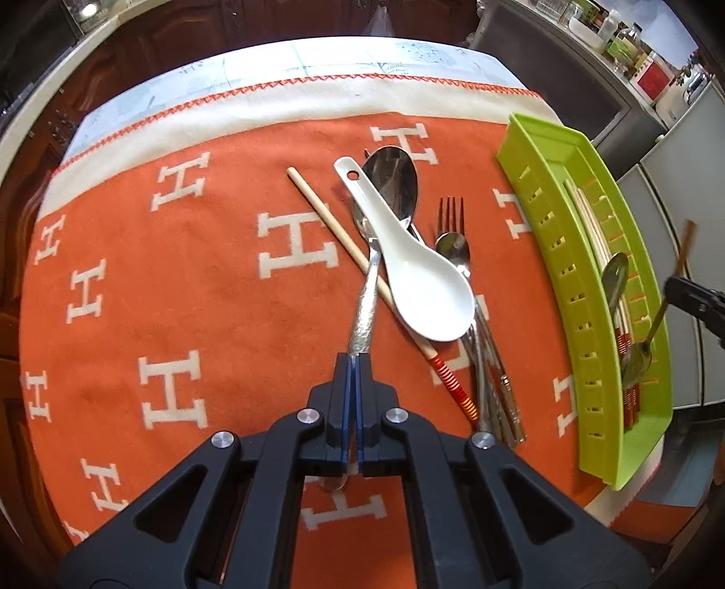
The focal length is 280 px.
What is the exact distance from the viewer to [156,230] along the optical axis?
0.156 m

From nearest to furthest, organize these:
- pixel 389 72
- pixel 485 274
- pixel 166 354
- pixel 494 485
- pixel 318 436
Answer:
pixel 494 485 < pixel 318 436 < pixel 166 354 < pixel 485 274 < pixel 389 72

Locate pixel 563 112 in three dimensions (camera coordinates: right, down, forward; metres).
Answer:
(0.520, -0.432, 0.450)

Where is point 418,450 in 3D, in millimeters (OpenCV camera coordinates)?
(17, 45, 65)

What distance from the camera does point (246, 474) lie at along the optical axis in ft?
0.209

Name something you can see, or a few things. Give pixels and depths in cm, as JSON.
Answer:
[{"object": "textured metal handle", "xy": [363, 317], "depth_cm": 14.9}, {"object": "orange cloth", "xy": [181, 281], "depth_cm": 14.8}]

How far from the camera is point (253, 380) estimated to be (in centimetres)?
13.6

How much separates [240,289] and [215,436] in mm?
97

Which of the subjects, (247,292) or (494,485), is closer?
(494,485)

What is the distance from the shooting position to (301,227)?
0.543 feet

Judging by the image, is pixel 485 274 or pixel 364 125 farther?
pixel 364 125

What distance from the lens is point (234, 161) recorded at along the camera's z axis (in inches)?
6.99

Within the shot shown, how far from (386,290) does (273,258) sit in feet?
0.222

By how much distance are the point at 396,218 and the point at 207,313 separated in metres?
0.122

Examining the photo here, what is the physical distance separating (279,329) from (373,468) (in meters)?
0.095

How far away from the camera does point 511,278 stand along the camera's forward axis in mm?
169

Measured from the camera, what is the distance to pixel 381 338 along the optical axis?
0.492 feet

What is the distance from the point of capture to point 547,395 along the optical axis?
5.73 inches
